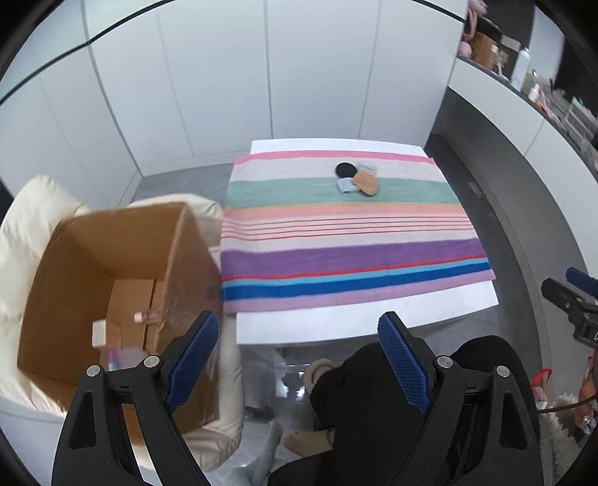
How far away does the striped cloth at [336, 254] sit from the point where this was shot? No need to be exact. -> around 42 centimetres
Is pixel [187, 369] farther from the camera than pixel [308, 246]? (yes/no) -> no
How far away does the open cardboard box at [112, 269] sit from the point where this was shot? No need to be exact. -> around 37 centimetres
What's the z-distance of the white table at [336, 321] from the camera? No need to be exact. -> around 35 centimetres
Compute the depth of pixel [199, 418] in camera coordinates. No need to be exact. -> around 24 centimetres
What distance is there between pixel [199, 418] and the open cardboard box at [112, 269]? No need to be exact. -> around 35 centimetres
